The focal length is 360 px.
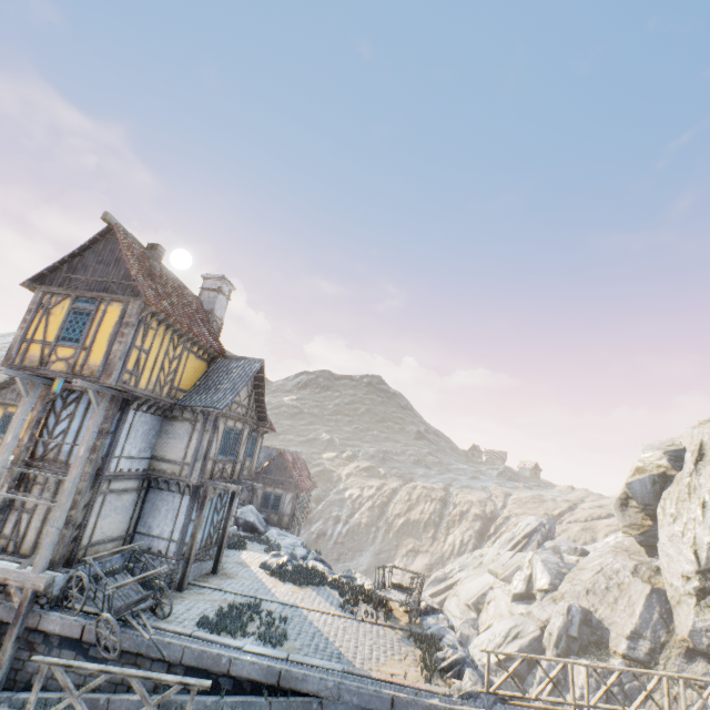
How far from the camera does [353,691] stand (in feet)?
31.7

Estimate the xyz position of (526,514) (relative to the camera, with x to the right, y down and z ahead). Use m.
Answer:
(27.57, 25.60, 57.09)

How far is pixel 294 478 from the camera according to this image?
29.7m

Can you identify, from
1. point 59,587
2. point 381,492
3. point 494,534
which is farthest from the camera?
point 381,492

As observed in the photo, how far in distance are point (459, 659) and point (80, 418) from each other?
15677 mm

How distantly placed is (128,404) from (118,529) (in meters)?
4.96

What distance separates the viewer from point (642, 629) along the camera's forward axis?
23453mm

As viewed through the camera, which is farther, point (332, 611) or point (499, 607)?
point (499, 607)

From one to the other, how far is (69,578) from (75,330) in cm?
801

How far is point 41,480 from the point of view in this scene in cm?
1262

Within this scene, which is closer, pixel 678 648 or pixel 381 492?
pixel 678 648

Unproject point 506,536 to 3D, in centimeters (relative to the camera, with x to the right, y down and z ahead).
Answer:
(1860, 2227, 4359)

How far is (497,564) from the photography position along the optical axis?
39.8 metres

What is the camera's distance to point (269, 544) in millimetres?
22719

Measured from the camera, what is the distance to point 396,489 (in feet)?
224

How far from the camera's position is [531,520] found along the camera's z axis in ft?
140

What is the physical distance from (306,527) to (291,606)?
41.7 m

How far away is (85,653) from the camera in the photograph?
34.4 feet

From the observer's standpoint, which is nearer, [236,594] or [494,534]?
[236,594]

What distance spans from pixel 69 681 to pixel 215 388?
10659 millimetres

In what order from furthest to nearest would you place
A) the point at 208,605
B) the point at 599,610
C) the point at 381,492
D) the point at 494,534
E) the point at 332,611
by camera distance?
1. the point at 381,492
2. the point at 494,534
3. the point at 599,610
4. the point at 332,611
5. the point at 208,605

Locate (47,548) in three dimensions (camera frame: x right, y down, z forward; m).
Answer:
(-9.55, 6.00, 11.01)

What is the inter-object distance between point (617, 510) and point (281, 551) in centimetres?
3143
